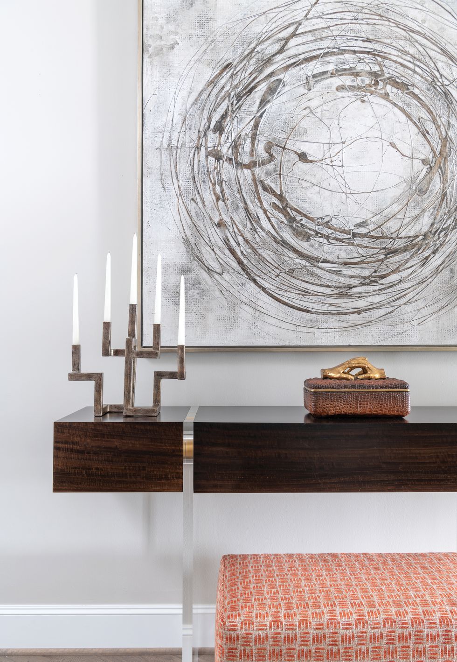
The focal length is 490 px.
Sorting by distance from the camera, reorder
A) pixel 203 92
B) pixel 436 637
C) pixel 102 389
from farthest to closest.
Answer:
pixel 203 92 > pixel 102 389 > pixel 436 637

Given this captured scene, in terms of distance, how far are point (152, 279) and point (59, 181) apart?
1.41ft

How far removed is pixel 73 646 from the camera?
4.91 ft

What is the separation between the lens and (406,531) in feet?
5.03

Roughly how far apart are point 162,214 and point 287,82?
544 mm

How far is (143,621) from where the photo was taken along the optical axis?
4.92ft

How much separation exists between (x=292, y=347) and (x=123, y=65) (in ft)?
3.30

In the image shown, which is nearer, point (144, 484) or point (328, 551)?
point (144, 484)

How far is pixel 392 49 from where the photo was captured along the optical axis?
1471 mm

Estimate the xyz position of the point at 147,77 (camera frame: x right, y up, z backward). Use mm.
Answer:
(-245, 763, -1471)

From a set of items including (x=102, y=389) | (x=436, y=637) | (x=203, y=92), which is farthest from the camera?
(x=203, y=92)

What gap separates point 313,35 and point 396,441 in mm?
1201

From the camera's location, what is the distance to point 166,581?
1.52m

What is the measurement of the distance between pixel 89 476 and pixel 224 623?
0.42 meters

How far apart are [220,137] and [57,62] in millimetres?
561

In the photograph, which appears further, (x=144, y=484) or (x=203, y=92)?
(x=203, y=92)

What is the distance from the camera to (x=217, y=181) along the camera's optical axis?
4.83 ft

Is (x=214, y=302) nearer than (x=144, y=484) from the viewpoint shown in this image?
No

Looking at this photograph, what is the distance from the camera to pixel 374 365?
59.8 inches

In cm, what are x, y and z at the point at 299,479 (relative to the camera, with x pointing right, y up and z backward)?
(16, -34, -111)

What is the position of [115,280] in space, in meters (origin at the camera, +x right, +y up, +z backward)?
(-0.35, 0.16, -1.52)

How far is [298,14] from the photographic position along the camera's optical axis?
1.47m

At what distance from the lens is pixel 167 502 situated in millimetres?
1523
